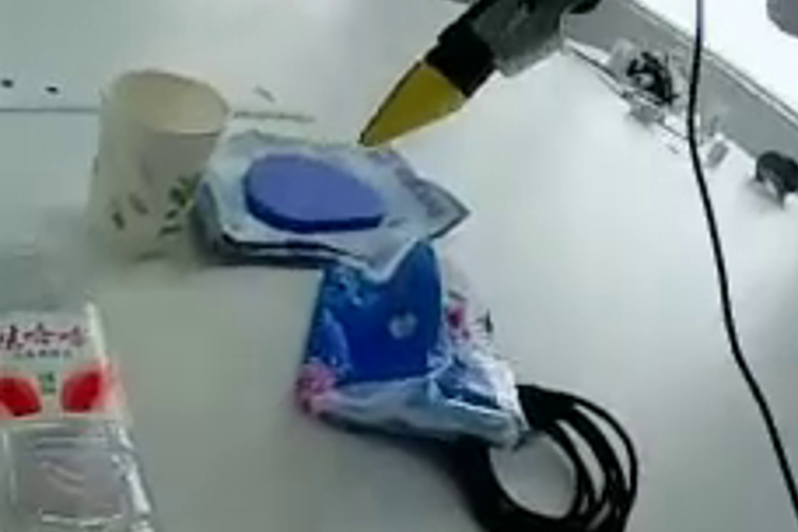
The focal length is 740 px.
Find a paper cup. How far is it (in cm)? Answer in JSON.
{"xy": [152, 152], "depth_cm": 34.3}
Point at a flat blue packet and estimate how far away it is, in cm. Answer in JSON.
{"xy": [323, 197], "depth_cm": 48.7}
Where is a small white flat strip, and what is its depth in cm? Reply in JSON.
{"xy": [29, 92], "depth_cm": 48.1}
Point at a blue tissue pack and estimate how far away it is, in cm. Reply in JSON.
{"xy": [397, 351], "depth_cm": 37.7}
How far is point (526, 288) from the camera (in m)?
0.526
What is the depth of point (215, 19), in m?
0.751
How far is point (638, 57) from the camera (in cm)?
170.5
